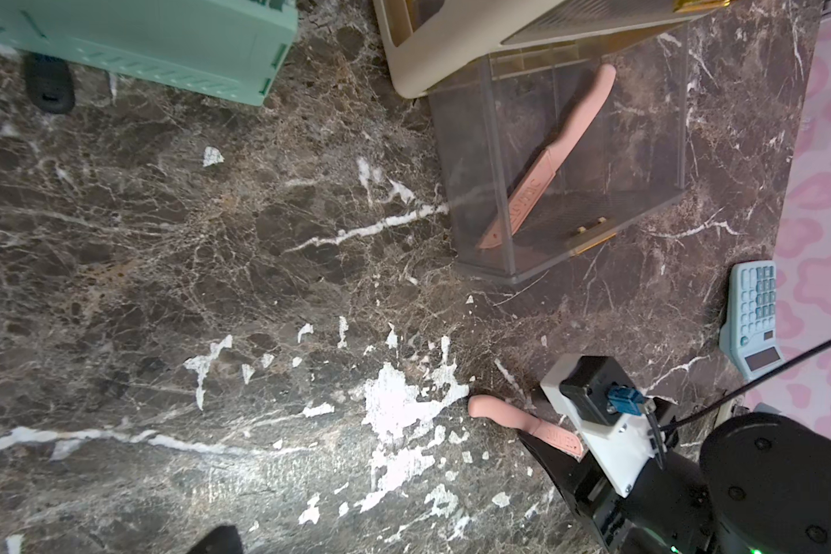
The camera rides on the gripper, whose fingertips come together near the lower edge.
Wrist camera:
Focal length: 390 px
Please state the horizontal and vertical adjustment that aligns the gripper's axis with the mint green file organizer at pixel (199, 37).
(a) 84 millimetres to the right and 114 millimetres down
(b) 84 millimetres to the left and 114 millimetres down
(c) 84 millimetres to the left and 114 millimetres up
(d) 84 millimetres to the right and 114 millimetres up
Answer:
c
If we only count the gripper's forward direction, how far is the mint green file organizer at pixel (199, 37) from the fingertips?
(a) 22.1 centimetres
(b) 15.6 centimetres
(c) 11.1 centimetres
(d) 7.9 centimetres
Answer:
c
